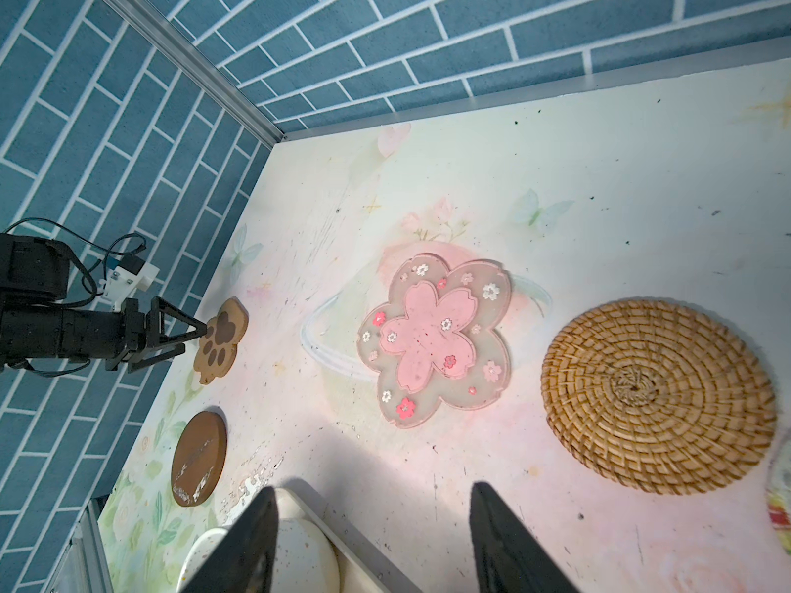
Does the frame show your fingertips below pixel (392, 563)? No.
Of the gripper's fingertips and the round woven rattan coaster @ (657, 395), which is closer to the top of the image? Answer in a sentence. The round woven rattan coaster @ (657, 395) is closer to the top edge than the gripper's fingertips.
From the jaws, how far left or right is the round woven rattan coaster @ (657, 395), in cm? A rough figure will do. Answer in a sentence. Lining my fingers up with the round woven rattan coaster @ (657, 395) takes a sideways move of 17 centimetres right.
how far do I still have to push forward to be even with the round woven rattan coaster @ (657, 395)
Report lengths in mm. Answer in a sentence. For the fingertips to be even with the round woven rattan coaster @ (657, 395), the arm must advance 95 millimetres.
